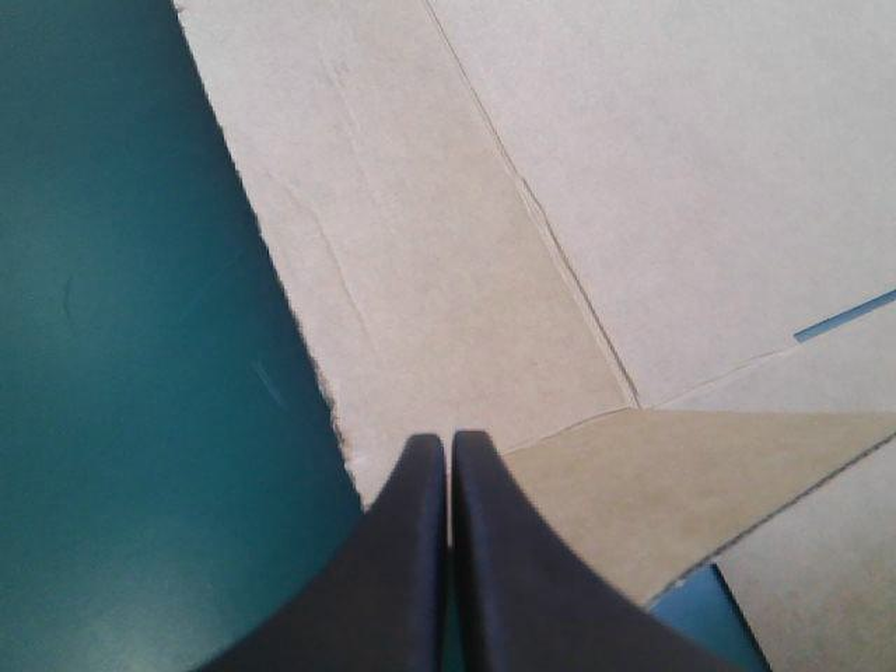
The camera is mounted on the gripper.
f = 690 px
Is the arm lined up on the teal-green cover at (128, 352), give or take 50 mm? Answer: no
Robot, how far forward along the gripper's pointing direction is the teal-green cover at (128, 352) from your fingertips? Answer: 9.4 cm
